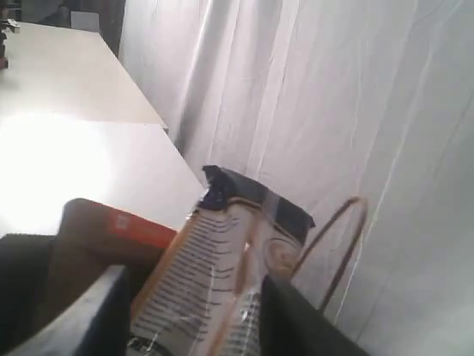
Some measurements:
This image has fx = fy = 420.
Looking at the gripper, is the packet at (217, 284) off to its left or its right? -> Right.
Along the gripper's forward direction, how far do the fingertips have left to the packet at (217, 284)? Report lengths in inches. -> Approximately 4.0 inches.
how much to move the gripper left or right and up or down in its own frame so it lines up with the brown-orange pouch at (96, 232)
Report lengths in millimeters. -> 55 millimeters left, then 33 millimeters down.
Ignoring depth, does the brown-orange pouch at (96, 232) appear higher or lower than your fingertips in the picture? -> Higher.
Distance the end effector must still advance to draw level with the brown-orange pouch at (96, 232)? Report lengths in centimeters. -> Approximately 11.1 centimeters.
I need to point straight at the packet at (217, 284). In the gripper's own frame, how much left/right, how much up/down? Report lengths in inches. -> 0.5 inches right, then 2.4 inches down.
